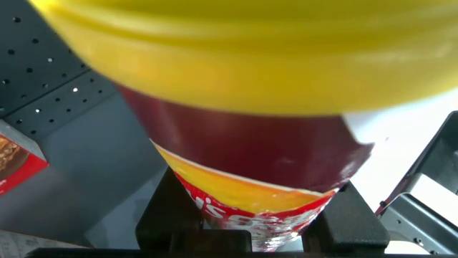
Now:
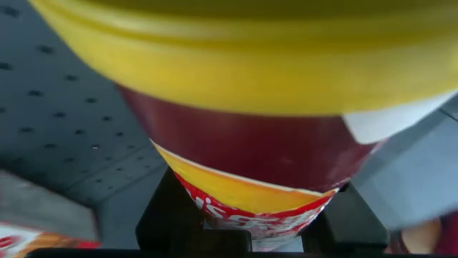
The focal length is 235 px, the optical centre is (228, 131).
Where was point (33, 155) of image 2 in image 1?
out of view
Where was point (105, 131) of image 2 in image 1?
[36, 54]
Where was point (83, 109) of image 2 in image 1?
[10, 27]
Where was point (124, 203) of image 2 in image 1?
[67, 132]
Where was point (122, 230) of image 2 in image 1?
[68, 151]
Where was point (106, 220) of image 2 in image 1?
[52, 147]
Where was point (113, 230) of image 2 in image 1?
[59, 153]
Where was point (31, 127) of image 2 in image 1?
out of view
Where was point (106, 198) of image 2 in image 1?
[50, 131]
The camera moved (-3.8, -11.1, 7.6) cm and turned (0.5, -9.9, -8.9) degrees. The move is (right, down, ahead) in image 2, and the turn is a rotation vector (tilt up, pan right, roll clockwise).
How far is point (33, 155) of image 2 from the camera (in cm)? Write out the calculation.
Same point in image 1: out of view, so can't triangulate
Depth by eye ≈ 18.9 cm
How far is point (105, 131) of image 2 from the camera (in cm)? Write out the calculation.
Same point in image 1: (36, 54)
Lens distortion: small
Without the rotation = (36, 54) rotated by (-0.5, 9.9, 8.9) degrees = (108, 42)
Shift in y = 42 − 131 = -89 px
Pixels from centre = 42 − 131 = -89 px
Depth = (focal length × move down − pixels from centre × move ahead) / shift = (235 × (-11.1) − (-89) × 7.6) / (-89) = (-2608.5 − (-676.4)) / (-89) = -1932.1 / (-89) = 21.7 cm
